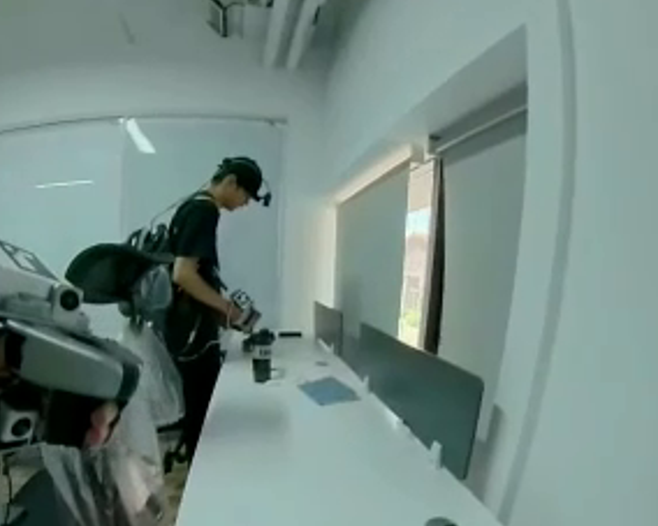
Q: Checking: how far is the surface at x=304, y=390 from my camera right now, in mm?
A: roughly 1162 mm
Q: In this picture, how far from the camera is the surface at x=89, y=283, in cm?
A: roughly 71.6 cm
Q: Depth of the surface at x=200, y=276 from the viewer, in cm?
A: roughly 134.7 cm
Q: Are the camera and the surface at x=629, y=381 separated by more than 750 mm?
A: no
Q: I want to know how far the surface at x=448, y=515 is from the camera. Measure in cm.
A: roughly 50.3 cm
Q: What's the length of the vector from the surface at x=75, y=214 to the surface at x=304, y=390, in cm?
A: roughly 199.0 cm
